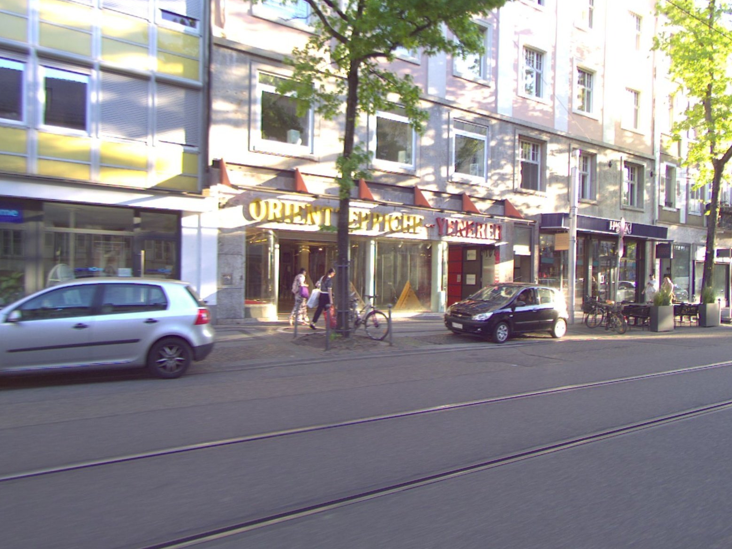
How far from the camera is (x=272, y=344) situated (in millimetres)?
9687

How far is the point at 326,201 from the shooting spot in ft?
48.7

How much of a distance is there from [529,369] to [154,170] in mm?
10187

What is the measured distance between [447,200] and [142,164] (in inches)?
418

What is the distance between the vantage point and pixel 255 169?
1354 cm

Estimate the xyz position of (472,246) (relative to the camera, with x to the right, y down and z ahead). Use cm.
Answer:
(450, -114, 1983)

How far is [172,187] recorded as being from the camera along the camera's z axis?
12197mm

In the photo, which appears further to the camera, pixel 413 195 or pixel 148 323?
pixel 413 195

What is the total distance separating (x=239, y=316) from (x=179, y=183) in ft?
13.0

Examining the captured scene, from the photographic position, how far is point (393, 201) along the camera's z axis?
47.2 ft

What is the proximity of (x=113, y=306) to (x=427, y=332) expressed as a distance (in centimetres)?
791

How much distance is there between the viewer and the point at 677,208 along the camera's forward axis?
27065 millimetres

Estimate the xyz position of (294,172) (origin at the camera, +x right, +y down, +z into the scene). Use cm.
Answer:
(-221, -299, 1407)

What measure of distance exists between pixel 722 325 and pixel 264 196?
16.0 metres

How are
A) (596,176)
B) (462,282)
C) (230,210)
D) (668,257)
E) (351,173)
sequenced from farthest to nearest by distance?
1. (668,257)
2. (596,176)
3. (462,282)
4. (230,210)
5. (351,173)

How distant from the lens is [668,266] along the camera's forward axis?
2792 cm

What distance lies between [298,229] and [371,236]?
266 centimetres

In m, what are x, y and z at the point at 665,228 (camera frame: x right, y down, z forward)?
(16.26, -2.42, 26.05)

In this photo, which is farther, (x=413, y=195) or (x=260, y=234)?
(x=413, y=195)

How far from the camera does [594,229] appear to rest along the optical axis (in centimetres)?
2227

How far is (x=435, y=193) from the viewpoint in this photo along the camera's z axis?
17.3 m

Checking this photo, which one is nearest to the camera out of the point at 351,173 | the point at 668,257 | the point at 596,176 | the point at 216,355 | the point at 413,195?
the point at 216,355

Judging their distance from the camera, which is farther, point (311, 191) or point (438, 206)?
point (438, 206)
